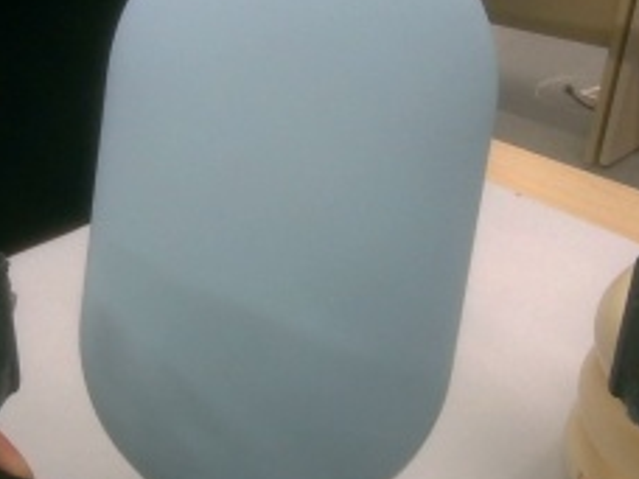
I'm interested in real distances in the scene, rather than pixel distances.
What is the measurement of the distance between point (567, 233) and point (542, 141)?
1702 mm

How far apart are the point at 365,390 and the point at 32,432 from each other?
0.251 meters

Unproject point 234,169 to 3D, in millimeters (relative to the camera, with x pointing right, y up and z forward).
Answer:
(-15, 12, 105)

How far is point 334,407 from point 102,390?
0.154ft

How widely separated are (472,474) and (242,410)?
203mm

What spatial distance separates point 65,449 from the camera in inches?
11.49

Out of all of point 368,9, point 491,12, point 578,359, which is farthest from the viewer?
point 491,12

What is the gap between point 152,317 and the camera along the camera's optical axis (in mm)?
112

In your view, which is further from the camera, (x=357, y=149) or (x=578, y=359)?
(x=578, y=359)

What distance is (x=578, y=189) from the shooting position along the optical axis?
1.694ft

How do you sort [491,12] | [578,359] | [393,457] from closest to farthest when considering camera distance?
[393,457] < [578,359] < [491,12]

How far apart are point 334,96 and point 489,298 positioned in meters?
0.297

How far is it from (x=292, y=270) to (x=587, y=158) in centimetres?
197.4

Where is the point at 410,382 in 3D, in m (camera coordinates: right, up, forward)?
(0.017, -0.027, 0.118)

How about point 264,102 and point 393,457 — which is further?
point 393,457

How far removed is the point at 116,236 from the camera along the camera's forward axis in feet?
0.374

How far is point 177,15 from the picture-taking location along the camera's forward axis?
0.343 ft

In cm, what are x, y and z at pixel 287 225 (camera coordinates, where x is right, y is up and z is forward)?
(-0.6, 0.2, 10.5)

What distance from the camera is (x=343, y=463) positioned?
0.119 metres

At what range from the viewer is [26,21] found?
52.0cm

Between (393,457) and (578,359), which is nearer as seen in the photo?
(393,457)

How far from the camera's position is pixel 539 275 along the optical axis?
39.2 centimetres

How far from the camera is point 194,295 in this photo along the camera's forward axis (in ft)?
0.357
